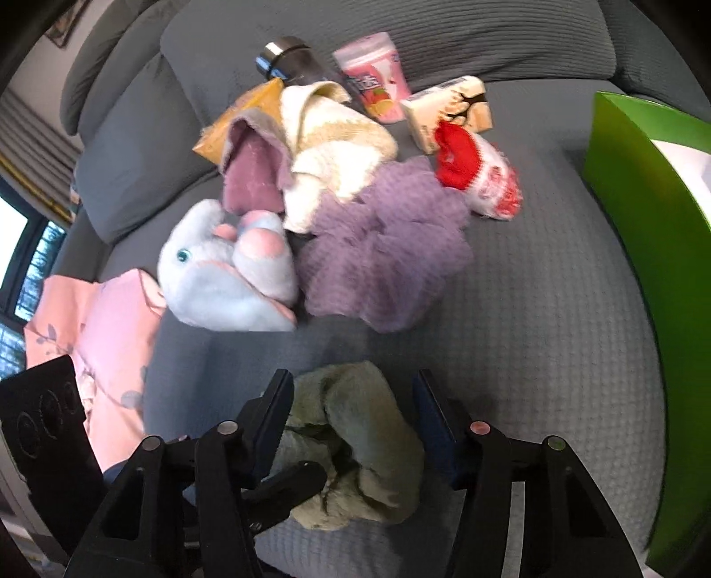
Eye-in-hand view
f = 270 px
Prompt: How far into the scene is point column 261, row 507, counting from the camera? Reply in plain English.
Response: Approximately 77 mm.

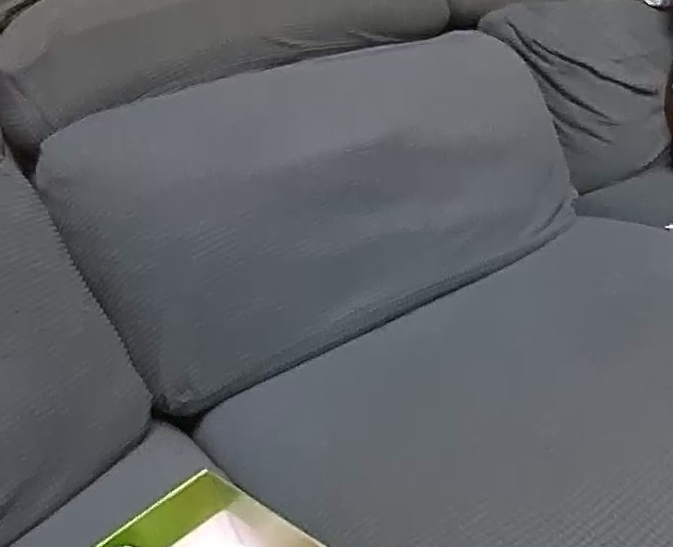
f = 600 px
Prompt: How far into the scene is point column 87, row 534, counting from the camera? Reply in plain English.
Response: Approximately 445 mm.

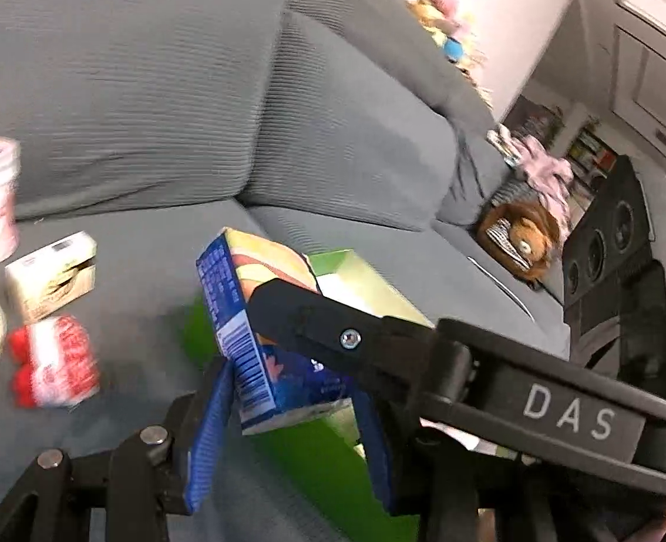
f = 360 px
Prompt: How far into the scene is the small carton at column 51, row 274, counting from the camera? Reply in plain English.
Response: Approximately 198 mm.

